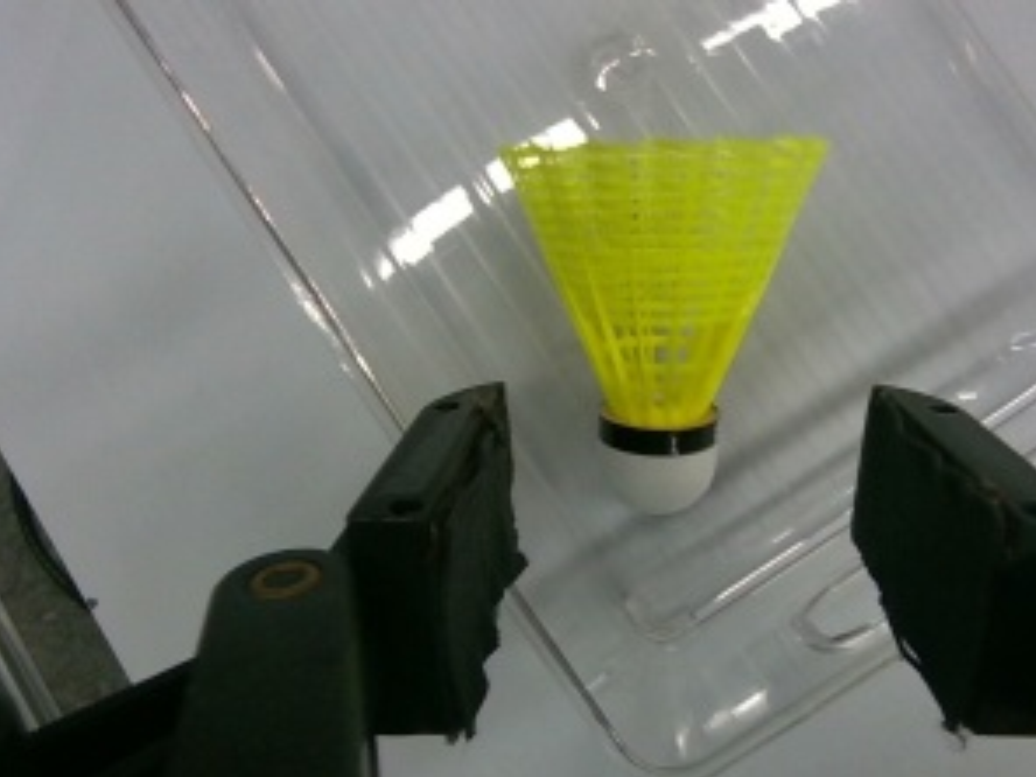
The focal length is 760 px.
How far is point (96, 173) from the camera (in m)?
0.198
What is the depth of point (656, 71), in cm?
19.1
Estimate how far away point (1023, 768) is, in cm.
19.0
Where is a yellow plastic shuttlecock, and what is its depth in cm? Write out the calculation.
Location: (670, 299)
Edges: (663, 143), (673, 510)
Apparent size = √((673 − 663)² + (510 − 143)²) = 367 px
Real size ≈ 8.1 cm
Distance = focal length × real size ÷ apparent size = 760 × 8.1 ÷ 367 = 16.8 cm
